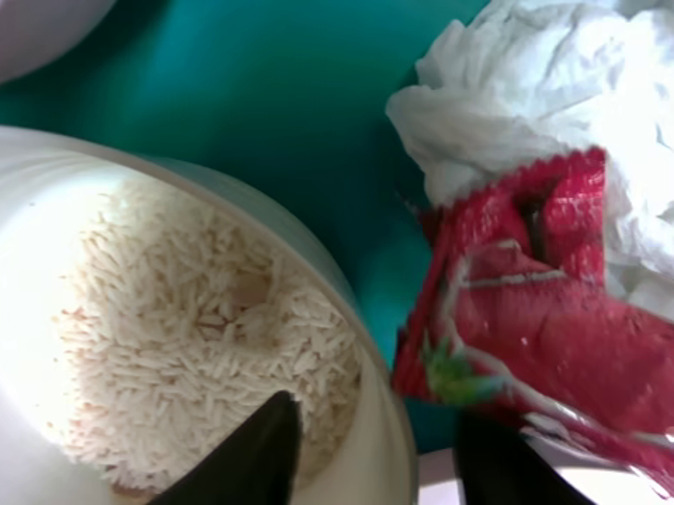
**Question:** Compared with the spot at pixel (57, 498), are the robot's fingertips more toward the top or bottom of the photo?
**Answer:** top

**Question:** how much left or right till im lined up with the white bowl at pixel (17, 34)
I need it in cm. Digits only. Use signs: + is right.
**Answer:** -5.5

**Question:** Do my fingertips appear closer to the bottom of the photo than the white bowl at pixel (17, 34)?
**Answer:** yes

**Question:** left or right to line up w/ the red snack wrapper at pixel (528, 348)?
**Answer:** right

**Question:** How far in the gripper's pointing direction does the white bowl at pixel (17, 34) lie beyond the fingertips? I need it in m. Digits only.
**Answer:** 0.007

